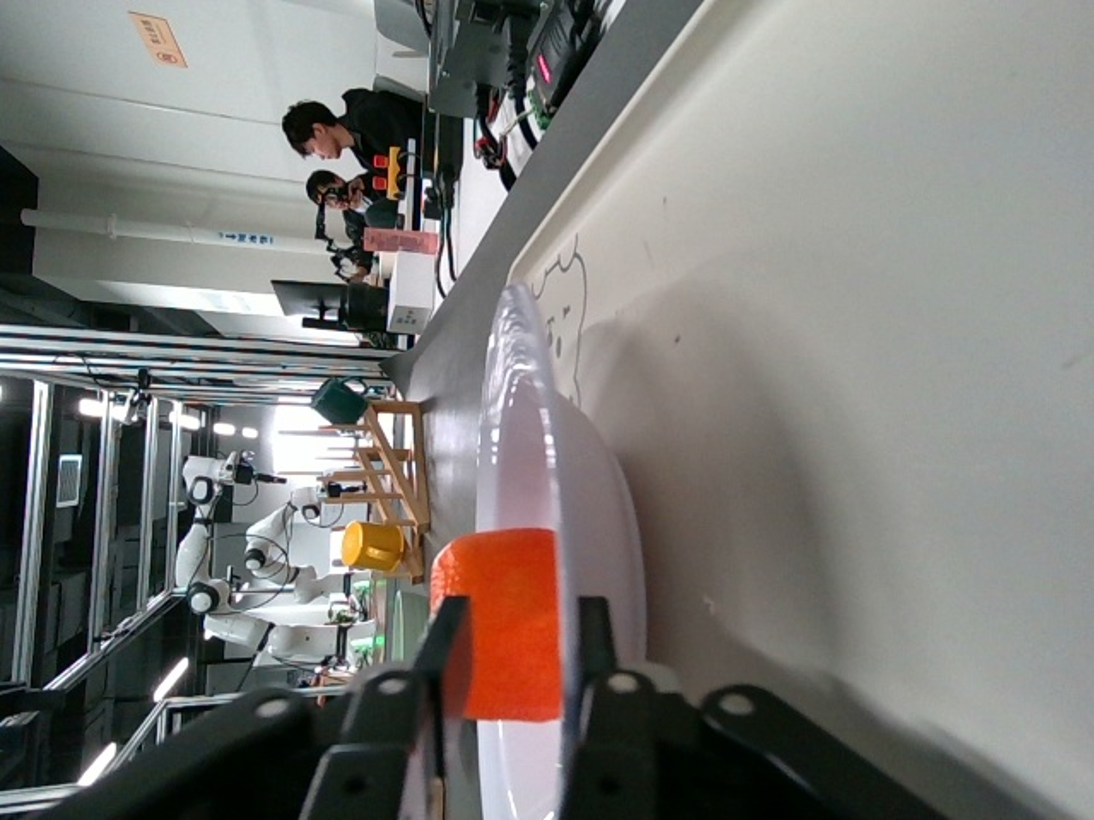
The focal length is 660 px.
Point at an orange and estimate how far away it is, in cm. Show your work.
Location: (498, 622)
Edges: (493, 532), (498, 720)
Apparent span = √((498 − 493)² + (720 − 532)²) = 188 px
Real span ≈ 5.8 cm
Depth = focal length × real span ÷ apparent span = 660 × 5.8 ÷ 188 = 20.4 cm
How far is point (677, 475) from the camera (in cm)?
19.8
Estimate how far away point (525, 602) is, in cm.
20.2
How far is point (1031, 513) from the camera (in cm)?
9.4
